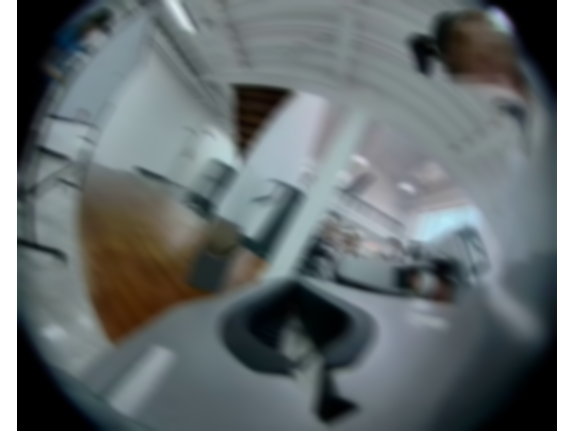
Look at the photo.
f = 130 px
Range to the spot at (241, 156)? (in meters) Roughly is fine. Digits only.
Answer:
2.9
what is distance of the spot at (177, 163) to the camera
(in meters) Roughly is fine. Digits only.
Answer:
2.5
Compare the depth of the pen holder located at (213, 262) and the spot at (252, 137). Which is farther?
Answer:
spot at (252, 137)
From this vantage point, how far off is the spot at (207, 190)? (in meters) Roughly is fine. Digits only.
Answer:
2.2
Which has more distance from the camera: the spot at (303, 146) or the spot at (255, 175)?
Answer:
spot at (303, 146)
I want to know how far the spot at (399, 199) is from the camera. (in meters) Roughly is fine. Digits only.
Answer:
6.0
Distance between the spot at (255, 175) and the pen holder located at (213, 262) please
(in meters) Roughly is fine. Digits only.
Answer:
1.4
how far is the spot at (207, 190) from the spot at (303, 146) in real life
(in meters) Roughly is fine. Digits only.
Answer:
2.3
